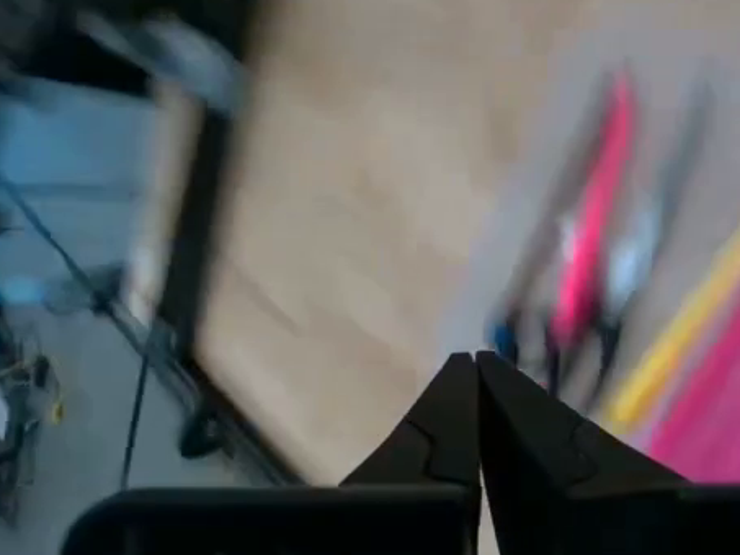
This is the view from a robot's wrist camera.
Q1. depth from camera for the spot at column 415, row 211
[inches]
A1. 14.5 inches

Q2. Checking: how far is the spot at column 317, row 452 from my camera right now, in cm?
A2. 45.8 centimeters

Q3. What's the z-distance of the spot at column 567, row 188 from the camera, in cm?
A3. 28.8 centimeters

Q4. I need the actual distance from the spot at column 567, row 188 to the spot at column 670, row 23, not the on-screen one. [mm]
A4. 95 millimeters

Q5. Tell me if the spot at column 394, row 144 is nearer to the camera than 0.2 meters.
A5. nope

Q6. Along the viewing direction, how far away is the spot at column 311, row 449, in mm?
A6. 463 millimeters

